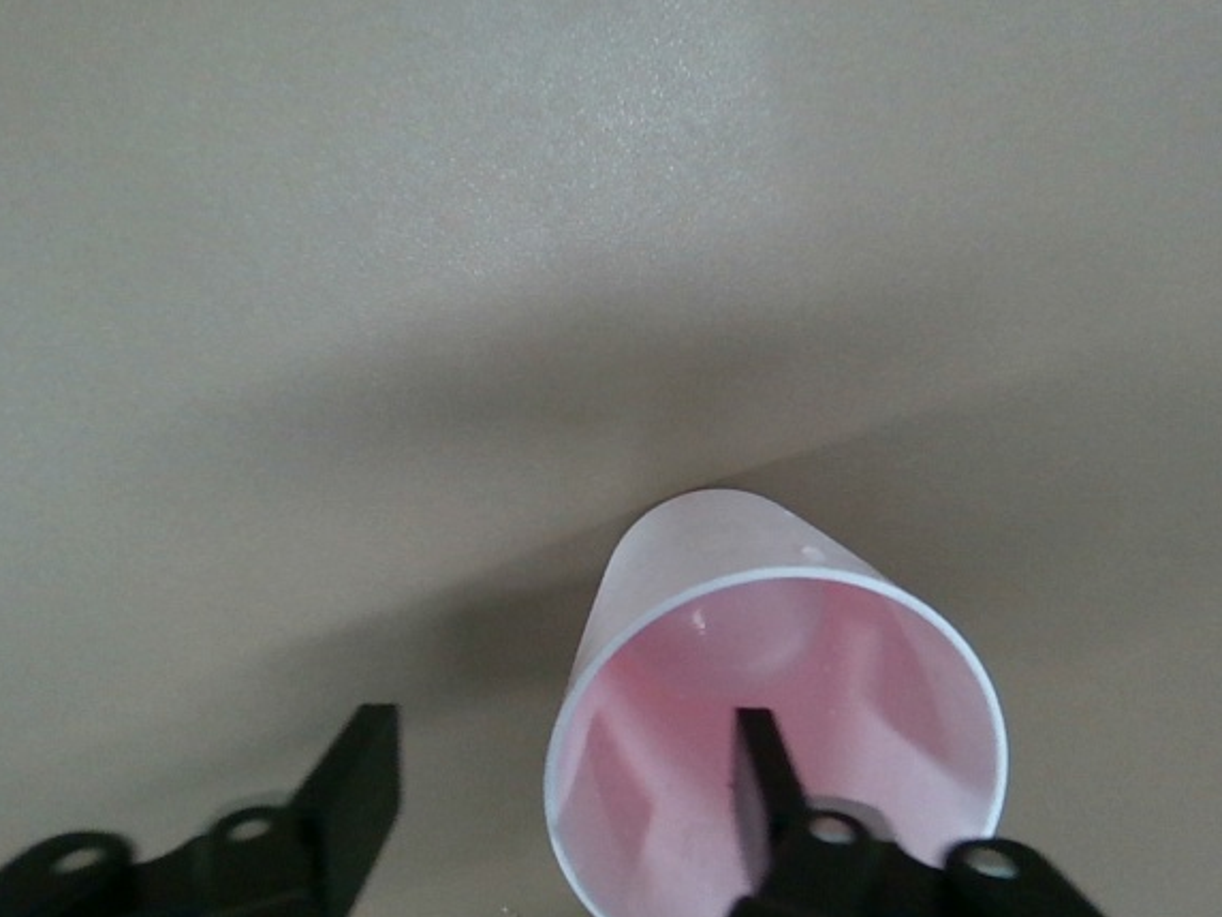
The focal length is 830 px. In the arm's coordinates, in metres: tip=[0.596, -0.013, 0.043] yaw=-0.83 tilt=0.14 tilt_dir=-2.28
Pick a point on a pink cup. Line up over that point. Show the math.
Pink cup: pixel (906, 732)
Where the gripper would land: (565, 745)
Offset right in the picture ≈ 0.069 m
Offset up in the picture ≈ 0.000 m
Picture right, in the arm's axes = (cos(yaw), sin(yaw)) = (cos(-0.83), sin(-0.83)) = (0.675, -0.738)
Picture up, in the arm's axes = (-sin(yaw), cos(yaw)) = (0.738, 0.675)
Move = offset right × picture right + offset up × picture up = 0.069 × (0.675, -0.738) + 0.000 × (0.738, 0.675) = (0.047, -0.051) m
New position = tip + move = (0.596, -0.013) + (0.047, -0.051) = (0.643, -0.064) m
Distance to move = √(0.047² + (-0.051)²) = 0.069 m
Already lined up (within 0.02 m)? 0.069 ≥ 0.02, so no
